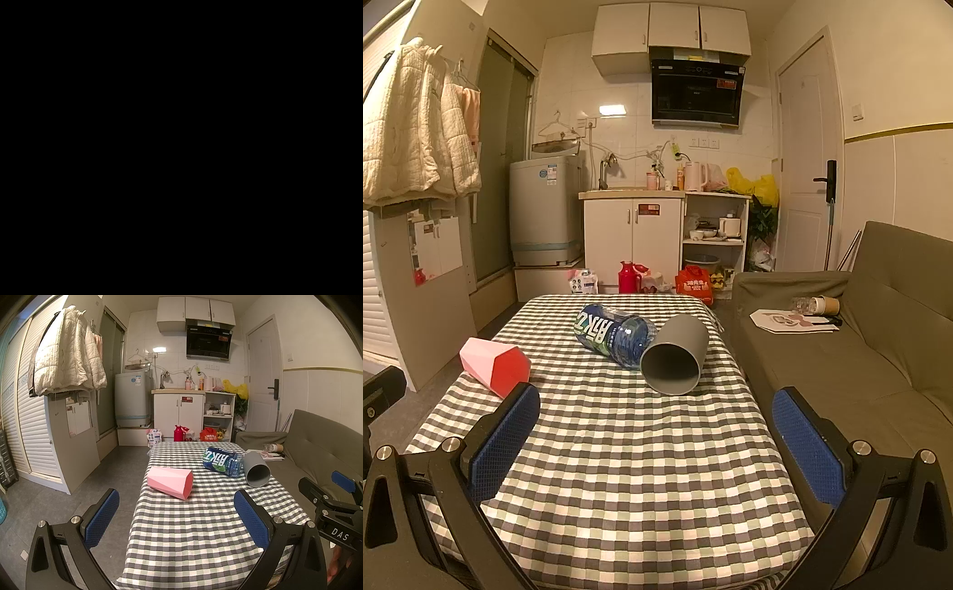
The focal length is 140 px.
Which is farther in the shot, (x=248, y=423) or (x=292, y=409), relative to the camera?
(x=248, y=423)

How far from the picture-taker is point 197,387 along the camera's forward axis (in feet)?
6.297

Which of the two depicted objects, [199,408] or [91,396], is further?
[199,408]

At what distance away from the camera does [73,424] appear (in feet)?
3.252

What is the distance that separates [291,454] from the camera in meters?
0.926

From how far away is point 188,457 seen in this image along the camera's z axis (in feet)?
1.664

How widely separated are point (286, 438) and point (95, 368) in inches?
70.80

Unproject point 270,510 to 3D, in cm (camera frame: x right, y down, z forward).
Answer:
(21.5, 13.8, 24.2)

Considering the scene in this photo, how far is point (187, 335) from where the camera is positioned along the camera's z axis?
166.4 cm

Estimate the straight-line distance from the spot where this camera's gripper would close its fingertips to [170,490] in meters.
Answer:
0.168

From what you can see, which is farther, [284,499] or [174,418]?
[174,418]

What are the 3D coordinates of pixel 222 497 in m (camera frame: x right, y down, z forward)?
(0.110, 0.113, 0.308)

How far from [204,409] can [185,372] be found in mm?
741

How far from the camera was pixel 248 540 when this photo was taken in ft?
0.613

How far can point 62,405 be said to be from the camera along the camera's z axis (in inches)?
31.68

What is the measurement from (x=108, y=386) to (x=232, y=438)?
211.9 cm

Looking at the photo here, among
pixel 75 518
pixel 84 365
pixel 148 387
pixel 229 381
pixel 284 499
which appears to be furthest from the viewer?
pixel 229 381

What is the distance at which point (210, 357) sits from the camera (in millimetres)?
1980

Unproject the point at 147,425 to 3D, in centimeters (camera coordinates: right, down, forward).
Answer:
(-42.1, -37.5, 202.8)

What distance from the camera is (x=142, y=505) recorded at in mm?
277

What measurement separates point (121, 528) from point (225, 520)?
751 mm

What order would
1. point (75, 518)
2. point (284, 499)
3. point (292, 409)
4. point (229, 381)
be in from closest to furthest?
point (75, 518), point (284, 499), point (292, 409), point (229, 381)

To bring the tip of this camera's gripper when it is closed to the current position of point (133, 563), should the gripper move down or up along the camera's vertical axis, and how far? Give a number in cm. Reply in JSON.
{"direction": "down", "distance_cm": 13.9}

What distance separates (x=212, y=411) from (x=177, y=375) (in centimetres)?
86.1

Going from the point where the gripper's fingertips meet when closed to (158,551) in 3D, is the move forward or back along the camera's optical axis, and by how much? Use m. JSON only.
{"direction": "forward", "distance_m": 0.050}

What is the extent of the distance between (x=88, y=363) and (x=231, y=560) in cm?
132.4

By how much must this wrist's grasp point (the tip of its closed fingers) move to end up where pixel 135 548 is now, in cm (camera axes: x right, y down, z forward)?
(-6.6, 12.7, 5.0)
